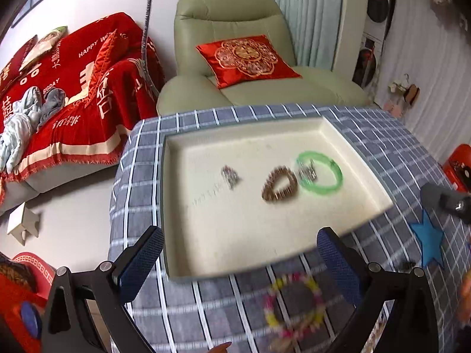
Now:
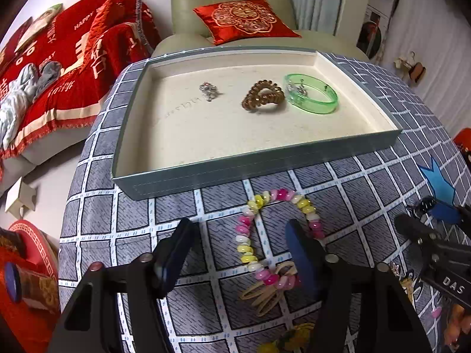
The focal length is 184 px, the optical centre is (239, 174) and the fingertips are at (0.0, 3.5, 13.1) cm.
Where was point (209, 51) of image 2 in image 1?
[225, 127]
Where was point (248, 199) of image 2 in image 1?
[271, 281]
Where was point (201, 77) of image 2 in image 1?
[219, 156]
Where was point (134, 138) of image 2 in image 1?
[169, 231]
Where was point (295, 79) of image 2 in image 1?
[305, 160]
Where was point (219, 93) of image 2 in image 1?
[239, 179]
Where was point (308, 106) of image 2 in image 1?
[317, 189]
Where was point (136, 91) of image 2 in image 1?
[162, 178]
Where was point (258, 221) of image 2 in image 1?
[279, 298]
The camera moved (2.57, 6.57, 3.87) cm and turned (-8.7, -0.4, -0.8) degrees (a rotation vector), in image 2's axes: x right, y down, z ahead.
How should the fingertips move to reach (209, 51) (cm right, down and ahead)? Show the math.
Same point in image 1: (225, 127)
Lens distortion: too large to triangulate
Depth: about 22.6 cm
Right of the camera: about -4.4 cm
Down from the camera: about -18.3 cm
From the fingertips = (right, down, depth) - fingertips = (-4.4, -18.3, 22.6) - (0.0, 3.5, 13.1) = (-4.4, -21.8, 9.5) cm
Between the fingers? no
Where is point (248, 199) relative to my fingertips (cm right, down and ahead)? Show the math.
Same point in image 1: (271, 281)
Lens distortion: too large to triangulate
Depth: about 13.6 cm
Right of the camera = (x - centre x) * depth / focal length = (248 - 239) * 13.6 / 184 = 0.7 cm
Down from the camera = (y - centre y) * depth / focal length = (199 - 174) * 13.6 / 184 = 1.8 cm
From the fingertips = (right, down, depth) - fingertips = (0.7, 1.8, 13.6) - (0.0, 3.5, 13.1) = (0.7, -1.7, 0.5) cm
Between the fingers? maybe
